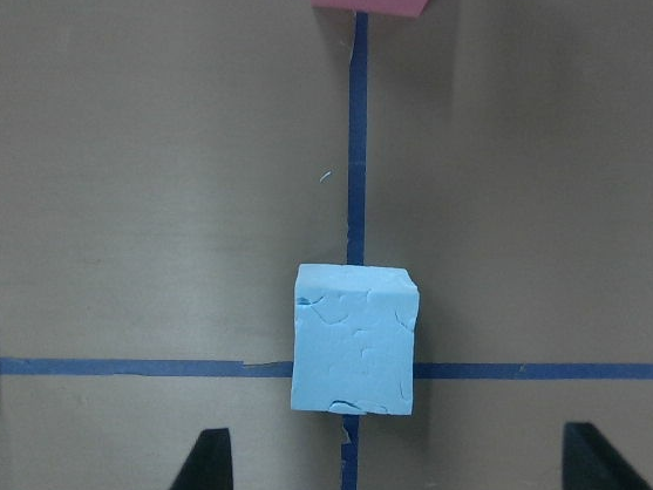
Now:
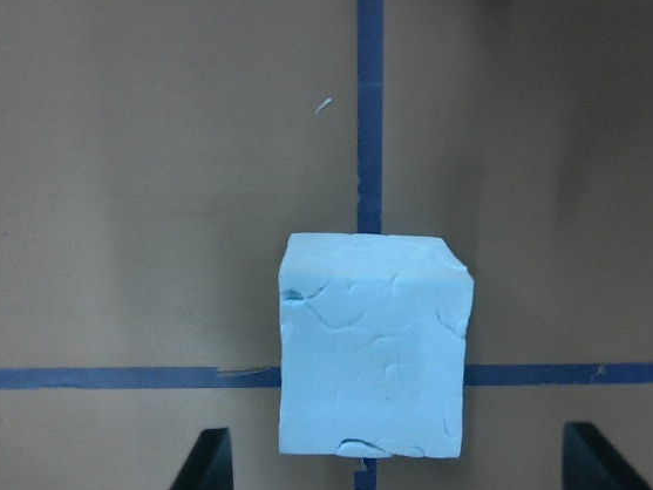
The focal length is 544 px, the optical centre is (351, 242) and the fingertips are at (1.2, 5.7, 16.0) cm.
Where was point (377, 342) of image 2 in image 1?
[357, 333]
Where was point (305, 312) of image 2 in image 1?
[311, 312]
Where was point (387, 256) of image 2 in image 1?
[366, 279]
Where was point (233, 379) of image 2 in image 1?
[255, 370]
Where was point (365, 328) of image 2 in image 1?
[349, 324]
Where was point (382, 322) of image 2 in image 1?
[360, 320]
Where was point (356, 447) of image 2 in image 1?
[342, 406]
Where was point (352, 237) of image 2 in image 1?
[343, 267]
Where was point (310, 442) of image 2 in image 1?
[311, 402]
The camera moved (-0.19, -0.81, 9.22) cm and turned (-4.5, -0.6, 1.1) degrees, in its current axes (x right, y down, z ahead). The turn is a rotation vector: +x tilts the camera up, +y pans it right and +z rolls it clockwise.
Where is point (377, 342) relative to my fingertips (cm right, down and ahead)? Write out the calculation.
Match in image 1: (357, 333)
Lens distortion: small
Without the rotation = (357, 333) rotated by (4.5, 0.6, -1.1) degrees = (364, 289)
Shift in y = 289 - 342 = -53 px
Pixels from centre = 289 - 242 = 47 px
Depth = (focal length * move down - pixels from centre * move ahead) / shift = (544 * (-0.81) - 47 * 9.22) / (-53) = (-440.64 - 433.34) / (-53) = -873.98 / (-53) = 16.5 cm
Right of the camera = (x - centre x) * depth / focal length = (377 - 351) * 16.5 / 544 = 0.8 cm
Down from the camera = (y - centre y) * depth / focal length = (342 - 242) * 16.5 / 544 = 3.0 cm
From the fingertips = (right, down, depth) - fingertips = (0.8, 3.0, 16.5) - (1.2, 5.7, 16.0) = (-0.4, -2.7, 0.5) cm
Between the fingers? no
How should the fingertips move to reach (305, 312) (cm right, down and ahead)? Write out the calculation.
Match in image 1: (311, 312)
Lens distortion: small
Without the rotation = (311, 312) rotated by (4.5, 0.6, -1.1) degrees = (318, 270)
Shift in y = 270 - 312 = -42 px
Pixels from centre = 270 - 242 = 28 px
Depth = (focal length * move down - pixels from centre * move ahead) / shift = (544 * (-0.81) - 28 * 9.22) / (-42) = (-440.64 - 258.16) / (-42) = -698.8 / (-42) = 16.6 cm
Right of the camera = (x - centre x) * depth / focal length = (305 - 351) * 16.6 / 544 = -1.4 cm
Down from the camera = (y - centre y) * depth / focal length = (312 - 242) * 16.6 / 544 = 2.1 cm
From the fingertips = (right, down, depth) - fingertips = (-1.4, 2.1, 16.6) - (1.2, 5.7, 16.0) = (-2.6, -3.6, 0.6) cm
Between the fingers? no
